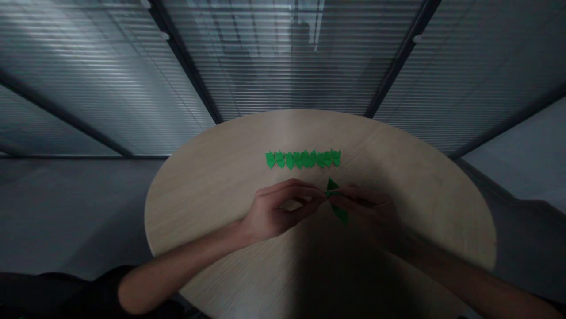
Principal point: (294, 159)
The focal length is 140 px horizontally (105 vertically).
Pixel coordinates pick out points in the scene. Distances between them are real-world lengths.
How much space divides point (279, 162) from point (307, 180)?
10.3 centimetres

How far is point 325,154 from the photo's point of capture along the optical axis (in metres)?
0.403

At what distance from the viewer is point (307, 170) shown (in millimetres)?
384

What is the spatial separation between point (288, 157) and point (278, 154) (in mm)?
32

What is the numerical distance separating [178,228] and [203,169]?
181mm

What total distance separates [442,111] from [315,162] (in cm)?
120.4

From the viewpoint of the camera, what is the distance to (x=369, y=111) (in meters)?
0.990

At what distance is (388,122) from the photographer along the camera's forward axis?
3.412 feet

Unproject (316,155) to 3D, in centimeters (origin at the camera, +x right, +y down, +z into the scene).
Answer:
(6.5, -1.5, 40.5)

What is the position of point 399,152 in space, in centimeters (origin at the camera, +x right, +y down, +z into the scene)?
(34.1, -2.8, 44.8)

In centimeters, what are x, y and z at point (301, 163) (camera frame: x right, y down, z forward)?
(2.1, 1.6, 39.5)

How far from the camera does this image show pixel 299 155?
40.2 cm

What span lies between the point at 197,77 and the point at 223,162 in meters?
0.860

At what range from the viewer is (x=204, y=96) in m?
0.878

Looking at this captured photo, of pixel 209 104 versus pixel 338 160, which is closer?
pixel 338 160

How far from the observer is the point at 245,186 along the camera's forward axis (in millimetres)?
340

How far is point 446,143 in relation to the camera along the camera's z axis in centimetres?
112.6

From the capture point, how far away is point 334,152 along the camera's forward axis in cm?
40.8

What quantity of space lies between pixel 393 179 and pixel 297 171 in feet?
0.833
